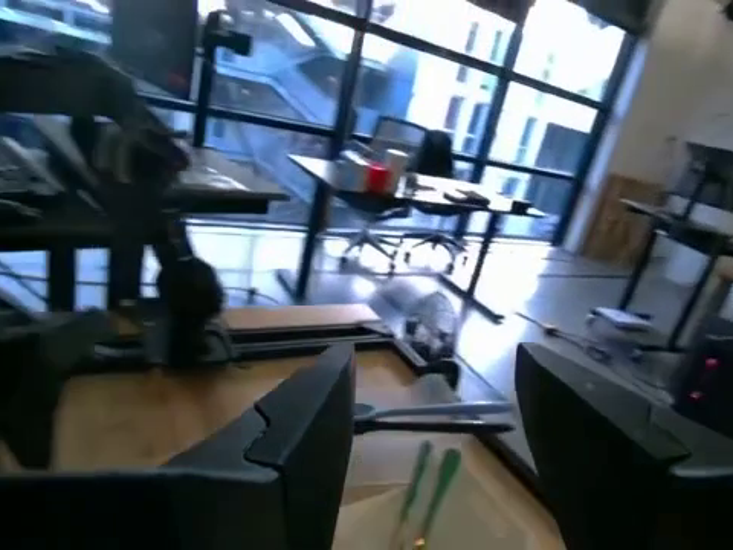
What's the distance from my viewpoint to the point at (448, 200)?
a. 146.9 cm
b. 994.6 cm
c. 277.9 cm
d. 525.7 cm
c. 277.9 cm
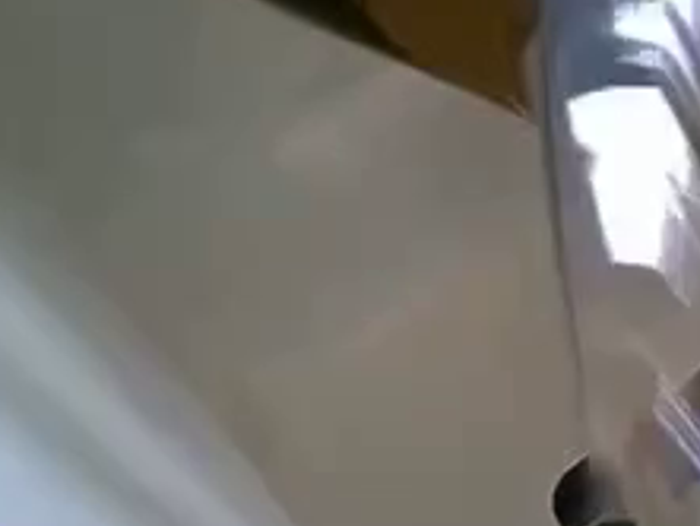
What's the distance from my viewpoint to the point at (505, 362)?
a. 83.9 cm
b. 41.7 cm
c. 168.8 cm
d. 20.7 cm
d. 20.7 cm
